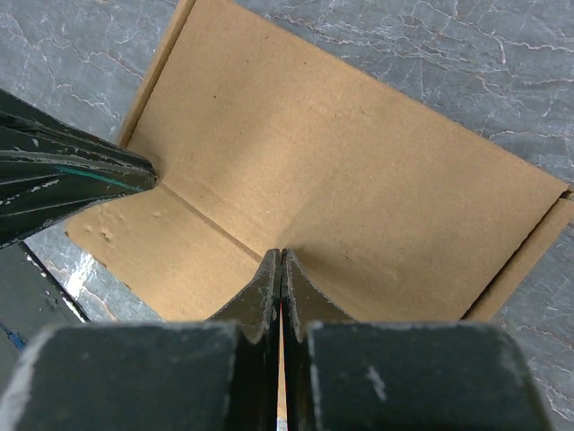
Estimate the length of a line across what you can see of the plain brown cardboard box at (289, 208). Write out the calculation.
Physical span ≈ 18.1 cm
Opposite edges: (126, 121), (489, 316)
Span in pixels = √((489 − 126)² + (316 − 121)²) = 412 px
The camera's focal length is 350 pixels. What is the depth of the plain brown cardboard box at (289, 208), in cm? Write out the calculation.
Depth = focal length × physical span ÷ span in pixels = 350 × 18.1 ÷ 412 = 15.4 cm
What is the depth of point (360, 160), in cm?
14.0
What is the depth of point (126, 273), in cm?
17.7
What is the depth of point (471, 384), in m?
0.030
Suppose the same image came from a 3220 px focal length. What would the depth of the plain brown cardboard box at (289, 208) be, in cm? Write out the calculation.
Depth = focal length × physical span ÷ span in pixels = 3220 × 18.1 ÷ 412 = 141.5 cm
